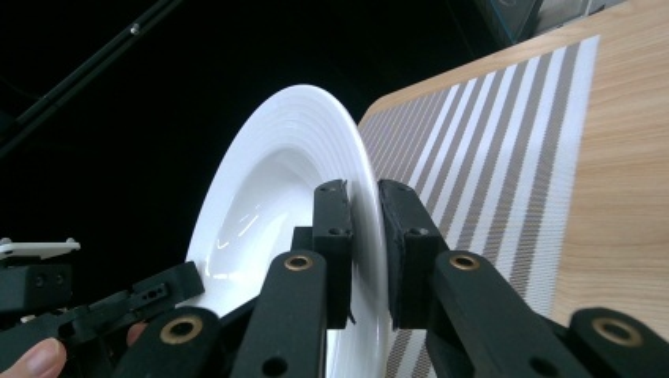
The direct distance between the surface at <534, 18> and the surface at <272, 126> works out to 172 cm.
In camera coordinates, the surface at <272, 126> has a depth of 19 cm.
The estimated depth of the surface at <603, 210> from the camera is 21 cm.
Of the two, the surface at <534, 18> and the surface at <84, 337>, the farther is the surface at <534, 18>.
